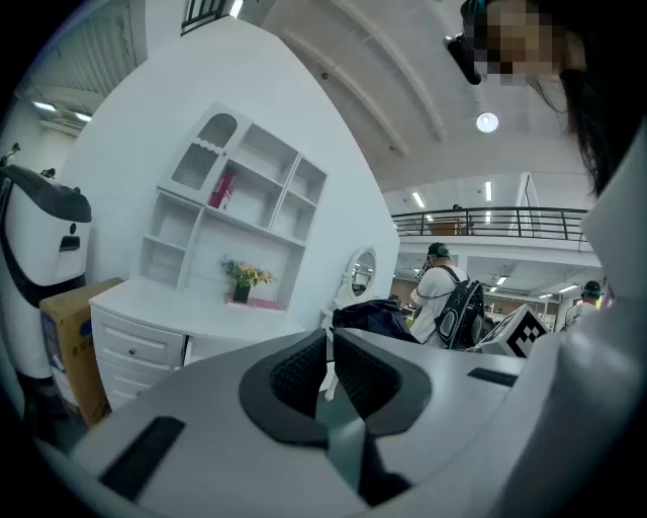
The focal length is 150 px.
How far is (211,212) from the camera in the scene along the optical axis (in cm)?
80.0

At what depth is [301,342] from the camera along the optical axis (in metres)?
0.08

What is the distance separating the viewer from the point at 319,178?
4.144 feet

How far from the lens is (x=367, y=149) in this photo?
4728mm

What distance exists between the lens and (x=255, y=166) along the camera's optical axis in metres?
1.05

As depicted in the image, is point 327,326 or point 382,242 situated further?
point 382,242

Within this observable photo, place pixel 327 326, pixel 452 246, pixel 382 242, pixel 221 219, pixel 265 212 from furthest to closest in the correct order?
pixel 452 246, pixel 382 242, pixel 327 326, pixel 265 212, pixel 221 219

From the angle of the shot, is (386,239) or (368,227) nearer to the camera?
(368,227)

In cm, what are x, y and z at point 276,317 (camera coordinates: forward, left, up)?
(94.4, 32.9, -39.3)

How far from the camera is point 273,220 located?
3.149 ft

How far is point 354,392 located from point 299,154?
130.2cm

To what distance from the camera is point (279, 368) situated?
0.204ft

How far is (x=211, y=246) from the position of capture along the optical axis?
3.007ft

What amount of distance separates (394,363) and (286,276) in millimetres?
1218

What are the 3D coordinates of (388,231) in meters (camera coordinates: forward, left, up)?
(2.394, -1.028, 0.440)

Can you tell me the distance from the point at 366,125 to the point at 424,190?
322.2cm

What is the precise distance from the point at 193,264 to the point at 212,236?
23.6 cm

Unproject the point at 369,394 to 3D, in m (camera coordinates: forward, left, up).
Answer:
(0.069, -0.025, -0.078)

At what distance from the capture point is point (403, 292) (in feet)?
20.45

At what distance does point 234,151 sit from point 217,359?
1097mm

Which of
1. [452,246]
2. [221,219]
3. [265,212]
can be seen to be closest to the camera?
[221,219]

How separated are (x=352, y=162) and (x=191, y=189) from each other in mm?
1755

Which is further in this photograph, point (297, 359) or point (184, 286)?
point (184, 286)
